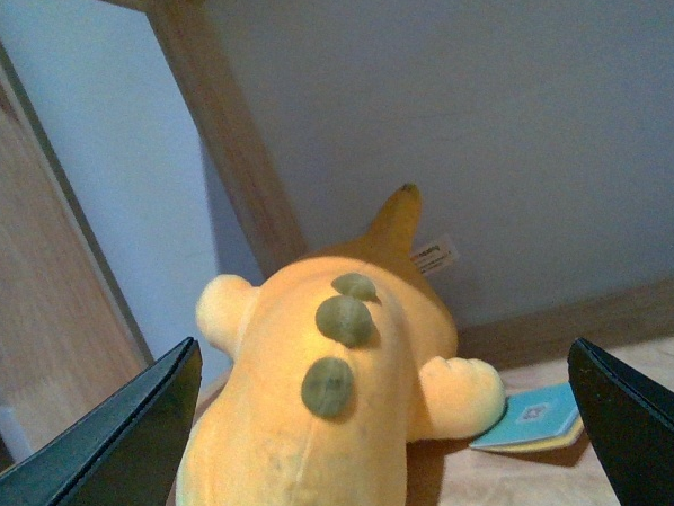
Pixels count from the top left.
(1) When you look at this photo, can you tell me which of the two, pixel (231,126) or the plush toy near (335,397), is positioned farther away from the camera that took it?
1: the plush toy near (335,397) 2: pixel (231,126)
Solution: 2
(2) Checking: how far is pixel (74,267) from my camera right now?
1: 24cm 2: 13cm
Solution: 1
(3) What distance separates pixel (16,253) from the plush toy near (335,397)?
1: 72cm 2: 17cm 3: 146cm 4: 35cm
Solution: 2
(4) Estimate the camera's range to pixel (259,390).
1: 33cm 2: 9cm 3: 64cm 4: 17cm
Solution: 4
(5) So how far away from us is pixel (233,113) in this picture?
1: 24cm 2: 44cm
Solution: 2
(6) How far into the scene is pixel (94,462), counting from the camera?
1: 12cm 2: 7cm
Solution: 2
